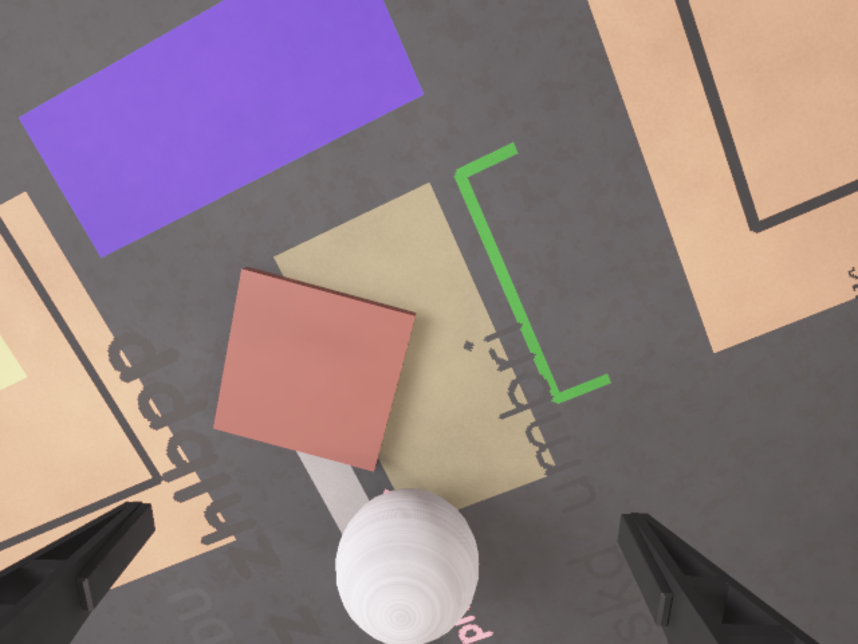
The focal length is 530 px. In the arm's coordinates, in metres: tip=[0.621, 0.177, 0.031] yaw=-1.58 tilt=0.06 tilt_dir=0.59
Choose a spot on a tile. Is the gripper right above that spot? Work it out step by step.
Tile: pixel (311, 368)
Spot straight below the gripper: (411, 402)
Error right in the picture ≈ -0.028 m
Error up in the picture ≈ 0.012 m
Picture right, in the arm's axes = (cos(yaw), sin(yaw)) = (cos(-1.58), sin(-1.58)) = (-0.009, -1.000)
Picture up, in the arm's axes = (-sin(yaw), cos(yaw)) = (1.000, -0.009)
Move = error right × picture right + error up × picture up = -0.028 × (-0.009, -1.000) + 0.012 × (1.000, -0.009) = (0.012, 0.028) m
Goal = tip + move = (0.621, 0.177) + (0.012, 0.028) = (0.633, 0.205) m
Distance to move = √(0.012² + 0.028²) = 0.030 m
Lined up (within 0.02 m)? 0.030 ≥ 0.02, so no
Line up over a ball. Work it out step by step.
Ball: pixel (406, 566)
Spot straight below the gripper: (411, 402)
Error right in the picture ≈ 0.002 m
Error up in the picture ≈ -0.029 m
Picture right, in the arm's axes = (cos(yaw), sin(yaw)) = (cos(-1.58), sin(-1.58)) = (-0.009, -1.000)
Picture up, in the arm's axes = (-sin(yaw), cos(yaw)) = (1.000, -0.009)
Move = error right × picture right + error up × picture up = 0.002 × (-0.009, -1.000) + (-0.029) × (1.000, -0.009) = (-0.029, -0.002) m
Goal = tip + move = (0.621, 0.177) + (-0.029, -0.002) = (0.592, 0.175) m
Distance to move = √((-0.029)² + (-0.002)²) = 0.029 m
Already lined up (within 0.02 m)? 0.029 ≥ 0.02, so no
